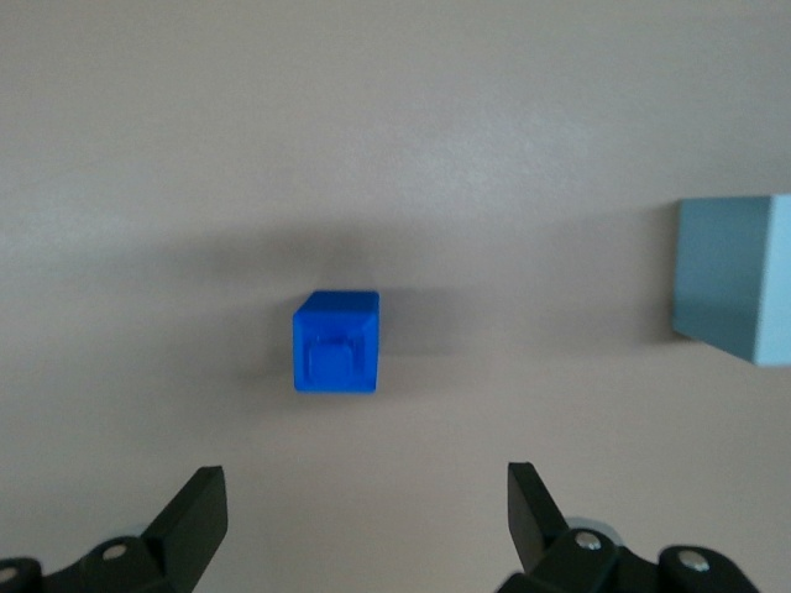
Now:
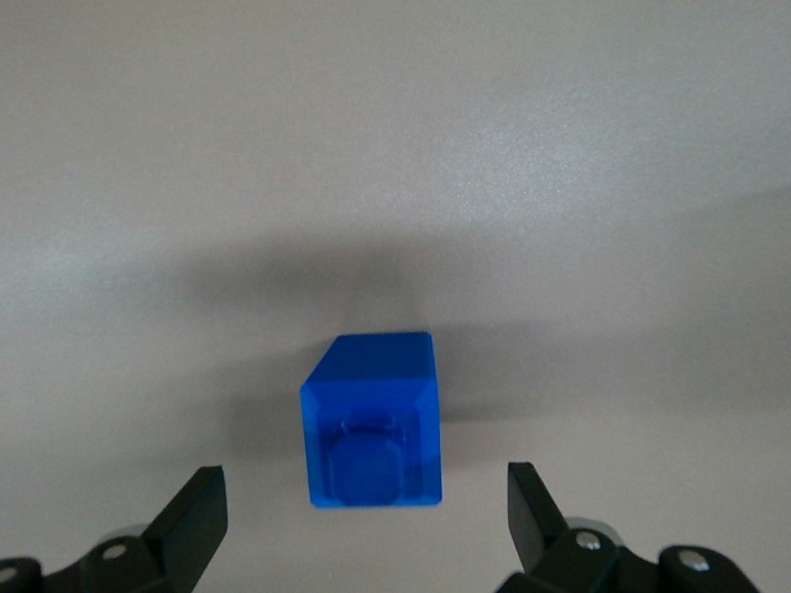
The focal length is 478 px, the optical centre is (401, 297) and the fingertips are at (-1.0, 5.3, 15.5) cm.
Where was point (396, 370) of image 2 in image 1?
[353, 308]
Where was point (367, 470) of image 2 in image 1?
[331, 364]
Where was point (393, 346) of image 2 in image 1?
[352, 298]
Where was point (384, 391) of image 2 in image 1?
[344, 319]
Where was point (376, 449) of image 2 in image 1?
[337, 351]
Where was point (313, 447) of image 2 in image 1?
[298, 351]
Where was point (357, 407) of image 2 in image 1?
[328, 328]
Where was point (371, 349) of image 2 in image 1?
[337, 298]
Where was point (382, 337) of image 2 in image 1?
[345, 293]
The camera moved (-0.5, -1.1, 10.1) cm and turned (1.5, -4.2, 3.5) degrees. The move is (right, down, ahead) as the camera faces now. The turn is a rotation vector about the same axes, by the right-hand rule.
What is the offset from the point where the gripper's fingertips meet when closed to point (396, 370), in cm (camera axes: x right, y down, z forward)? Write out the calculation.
Same point in image 1: (353, 308)
Lens distortion: small
With the camera's turn undone = (353, 308) rotated by (-1.5, 4.2, -3.5) degrees = (389, 322)
Shift in y = 322 - 370 = -48 px
Pixels from centre = 322 - 297 = 25 px
Depth = (focal length · move down - pixels from centre · move ahead) / shift = (478 · (-1.1) - 25 · 10.1) / (-48) = (-525.8 - 252.5) / (-48) = -778.3 / (-48) = 16.2 cm
Right of the camera = (x - centre x) · depth / focal length = (396 - 401) · 16.2 / 478 = -0.2 cm
Down from the camera = (y - centre y) · depth / focal length = (370 - 297) · 16.2 / 478 = 2.5 cm
From the fingertips = (right, down, depth) - fingertips = (-0.2, 2.5, 16.2) - (-1.0, 5.3, 15.5) = (0.8, -2.8, 0.7) cm
If I closed now, would that point be between the fingertips? no
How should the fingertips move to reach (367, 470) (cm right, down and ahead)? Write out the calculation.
Same point in image 1: (331, 364)
Lens distortion: small
With the camera's turn undone = (331, 364) rotated by (-1.5, 4.2, -3.5) degrees = (371, 379)
Shift in y = 379 - 470 = -91 px
Pixels from centre = 379 - 297 = 82 px
Depth = (focal length · move down - pixels from centre · move ahead) / shift = (478 · (-1.1) - 82 · 10.1) / (-91) = (-525.8 - 828.2) / (-91) = -1354 / (-91) = 14.9 cm
Right of the camera = (x - centre x) · depth / focal length = (367 - 401) · 14.9 / 478 = -1.1 cm
Down from the camera = (y - centre y) · depth / focal length = (470 - 297) · 14.9 / 478 = 5.4 cm
From the fingertips = (right, down, depth) - fingertips = (-1.1, 5.4, 14.9) - (-1.0, 5.3, 15.5) = (-0.1, 0.1, -0.6) cm
If I closed now, would that point be between the fingertips? yes
